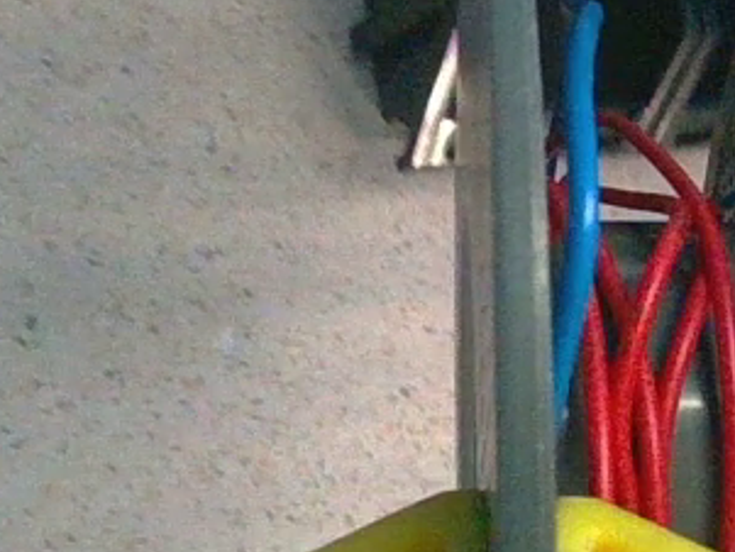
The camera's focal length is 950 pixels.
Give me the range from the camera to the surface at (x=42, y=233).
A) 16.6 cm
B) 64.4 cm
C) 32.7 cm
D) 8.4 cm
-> C)
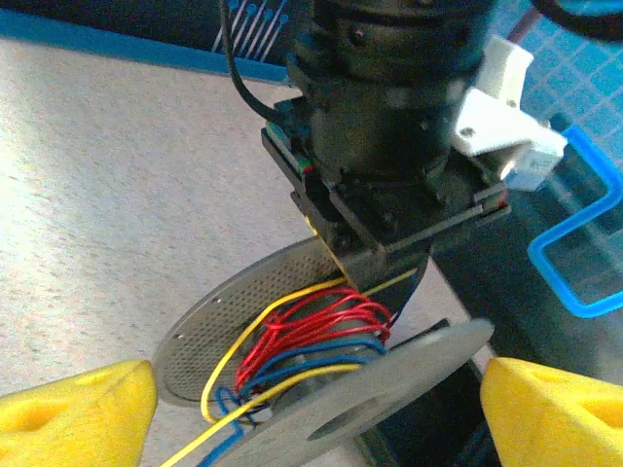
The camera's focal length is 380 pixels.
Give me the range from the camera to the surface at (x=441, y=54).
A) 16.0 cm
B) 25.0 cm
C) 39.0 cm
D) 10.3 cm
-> D)
